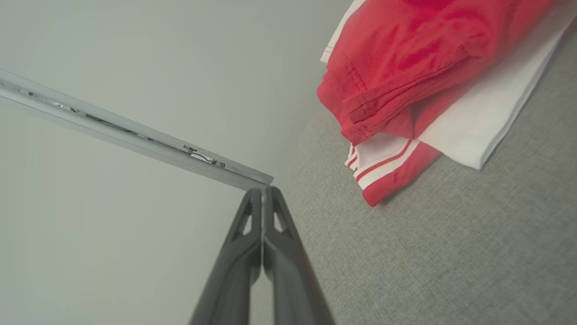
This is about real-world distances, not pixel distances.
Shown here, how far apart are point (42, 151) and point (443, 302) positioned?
818 millimetres

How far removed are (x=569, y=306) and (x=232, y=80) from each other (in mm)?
602

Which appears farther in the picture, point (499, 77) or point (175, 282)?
point (175, 282)

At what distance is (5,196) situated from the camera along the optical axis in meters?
0.66

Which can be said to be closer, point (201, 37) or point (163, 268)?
point (201, 37)

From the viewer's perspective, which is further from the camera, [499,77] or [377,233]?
[377,233]

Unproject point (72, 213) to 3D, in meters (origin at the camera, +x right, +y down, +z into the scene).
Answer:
(-0.583, 0.139, 0.720)

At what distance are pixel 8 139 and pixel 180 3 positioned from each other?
0.52 meters

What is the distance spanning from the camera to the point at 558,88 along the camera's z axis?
14.4 centimetres

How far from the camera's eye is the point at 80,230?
0.75 m

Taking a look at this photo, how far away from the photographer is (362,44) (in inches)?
9.17

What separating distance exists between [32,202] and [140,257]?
0.33m

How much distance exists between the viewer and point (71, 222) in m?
0.73

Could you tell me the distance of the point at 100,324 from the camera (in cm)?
97.3

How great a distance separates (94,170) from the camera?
2.208 ft

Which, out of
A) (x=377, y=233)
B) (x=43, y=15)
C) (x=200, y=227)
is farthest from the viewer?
(x=200, y=227)

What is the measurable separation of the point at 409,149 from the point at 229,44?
19.12 inches

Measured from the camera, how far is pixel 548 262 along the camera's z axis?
0.423 feet

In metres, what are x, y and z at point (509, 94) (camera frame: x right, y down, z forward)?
(0.120, -0.037, 0.163)

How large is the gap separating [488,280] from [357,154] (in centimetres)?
11.5

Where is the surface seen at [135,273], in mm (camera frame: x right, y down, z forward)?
(-484, 352, 877)

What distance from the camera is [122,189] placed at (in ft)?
2.34

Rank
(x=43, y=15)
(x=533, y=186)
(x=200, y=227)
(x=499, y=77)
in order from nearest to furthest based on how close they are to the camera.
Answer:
(x=533, y=186)
(x=499, y=77)
(x=43, y=15)
(x=200, y=227)
